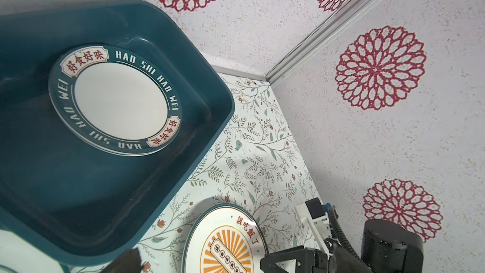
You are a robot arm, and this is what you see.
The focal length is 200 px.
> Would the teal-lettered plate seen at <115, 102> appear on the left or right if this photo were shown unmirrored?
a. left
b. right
a
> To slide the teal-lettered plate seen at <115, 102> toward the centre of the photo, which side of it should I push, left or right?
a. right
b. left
b
